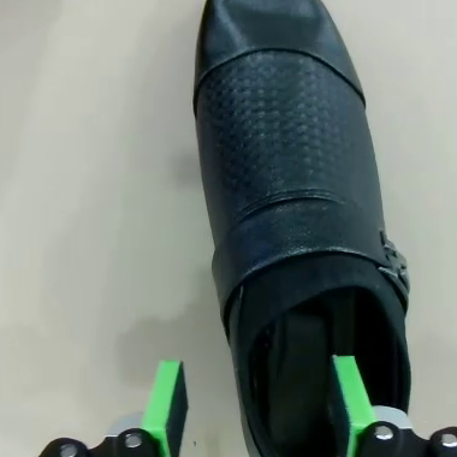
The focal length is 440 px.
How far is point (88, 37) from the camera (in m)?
0.20
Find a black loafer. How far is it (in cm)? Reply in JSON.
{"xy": [309, 273], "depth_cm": 13.8}
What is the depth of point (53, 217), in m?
0.21
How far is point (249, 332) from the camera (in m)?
0.13
